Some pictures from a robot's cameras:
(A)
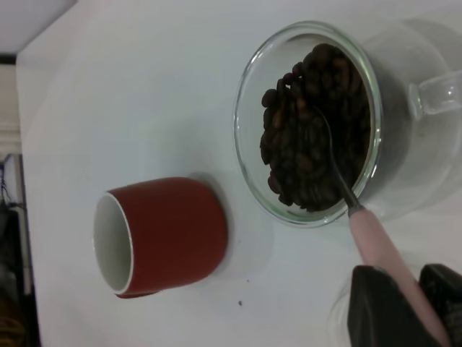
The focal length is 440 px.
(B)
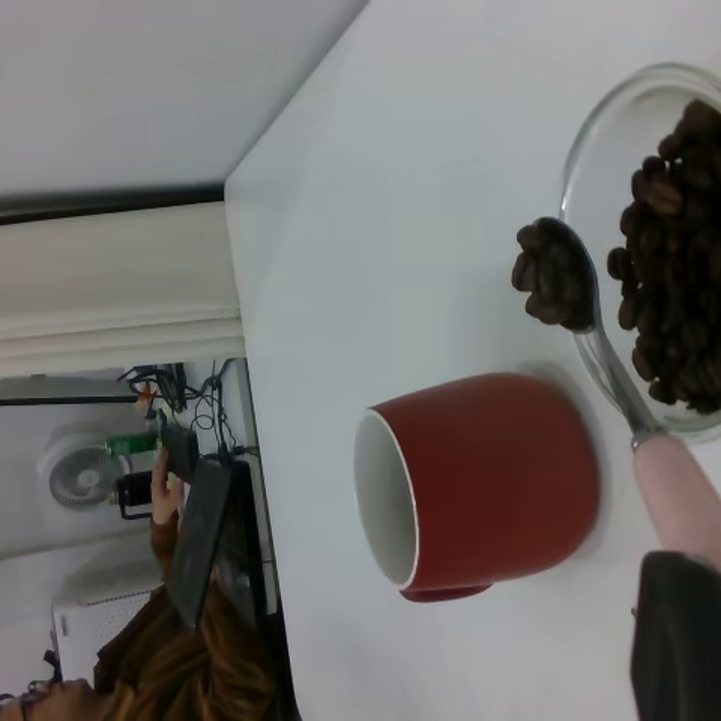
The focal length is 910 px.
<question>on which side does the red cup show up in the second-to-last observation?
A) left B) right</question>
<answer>A</answer>
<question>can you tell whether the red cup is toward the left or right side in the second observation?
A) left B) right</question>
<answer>B</answer>
